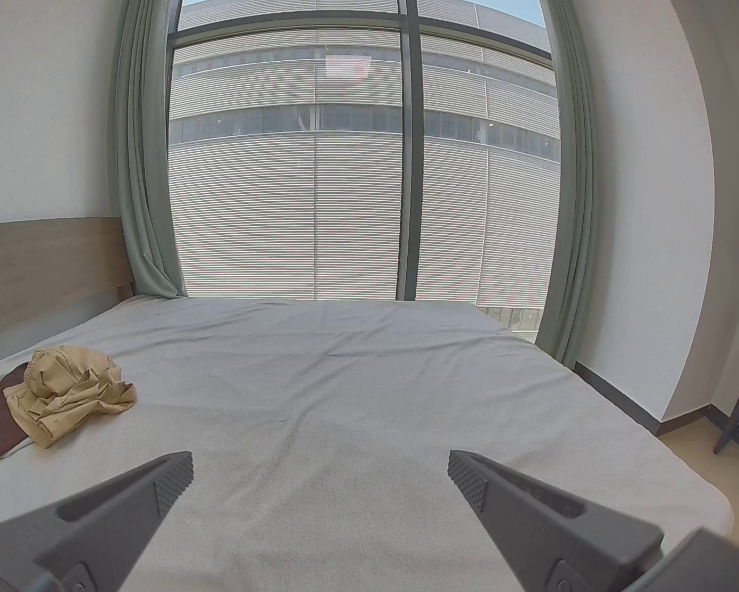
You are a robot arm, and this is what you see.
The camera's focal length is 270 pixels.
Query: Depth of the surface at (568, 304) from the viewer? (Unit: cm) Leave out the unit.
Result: 151.4
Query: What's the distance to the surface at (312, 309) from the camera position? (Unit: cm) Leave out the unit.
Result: 125.1
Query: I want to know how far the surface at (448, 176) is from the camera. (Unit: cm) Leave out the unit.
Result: 145.2
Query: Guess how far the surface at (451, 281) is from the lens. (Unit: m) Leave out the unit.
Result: 1.581
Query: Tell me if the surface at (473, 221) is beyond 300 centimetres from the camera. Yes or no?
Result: no
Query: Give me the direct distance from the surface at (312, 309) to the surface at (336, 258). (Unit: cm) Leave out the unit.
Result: 41.7
